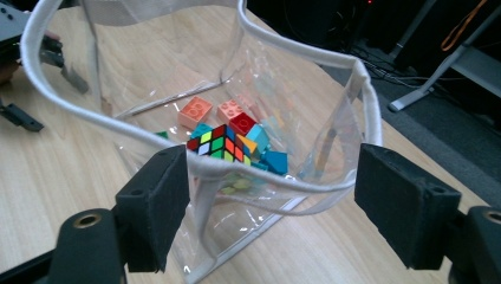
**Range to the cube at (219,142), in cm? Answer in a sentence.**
Measured from the camera, the cube at (219,142) is 28.1 cm away.

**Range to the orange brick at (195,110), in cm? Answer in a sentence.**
Measured from the camera, the orange brick at (195,110) is 37.2 cm away.

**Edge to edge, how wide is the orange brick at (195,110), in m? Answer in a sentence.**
The physical width of the orange brick at (195,110) comes out to 0.054 m.

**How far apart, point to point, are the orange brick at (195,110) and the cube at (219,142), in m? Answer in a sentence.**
The real-world distance between the orange brick at (195,110) and the cube at (219,142) is approximately 0.112 m.

